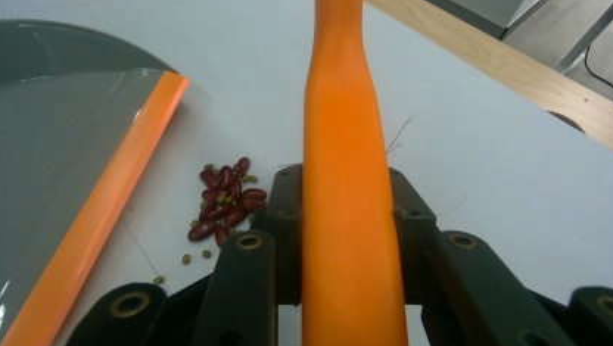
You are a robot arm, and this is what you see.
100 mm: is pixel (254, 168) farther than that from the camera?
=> yes
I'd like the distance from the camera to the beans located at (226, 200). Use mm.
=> 186
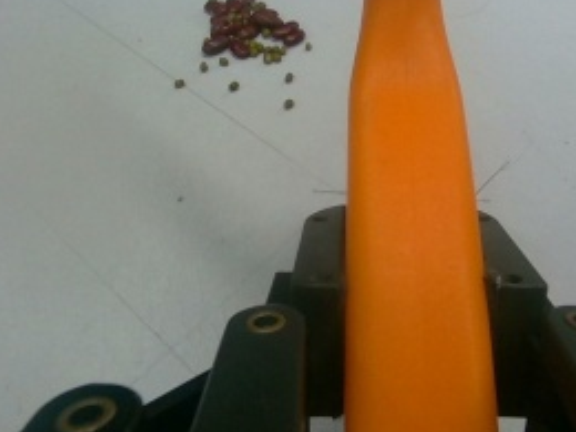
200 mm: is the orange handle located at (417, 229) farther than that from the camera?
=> no
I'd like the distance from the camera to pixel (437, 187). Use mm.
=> 84
